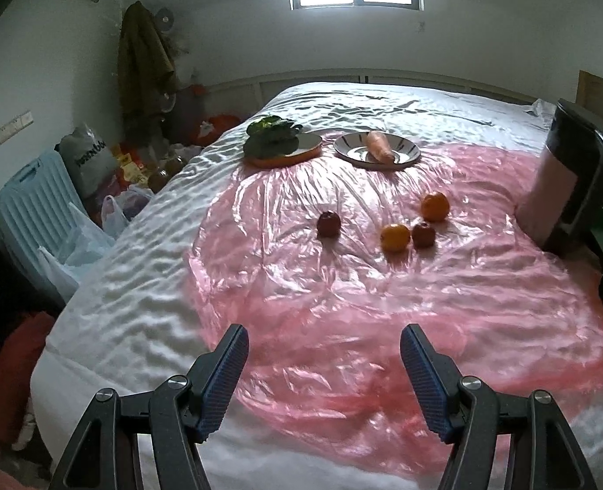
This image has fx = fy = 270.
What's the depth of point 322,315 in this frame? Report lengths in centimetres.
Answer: Point 322,315 sits about 24.9 cm away.
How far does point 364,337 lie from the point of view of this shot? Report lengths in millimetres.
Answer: 223 mm or so.
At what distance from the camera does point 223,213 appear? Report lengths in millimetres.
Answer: The depth is 401 mm.
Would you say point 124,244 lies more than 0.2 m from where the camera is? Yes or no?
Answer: yes
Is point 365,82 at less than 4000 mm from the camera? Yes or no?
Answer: yes
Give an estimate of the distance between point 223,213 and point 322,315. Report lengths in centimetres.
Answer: roughly 23.6 cm
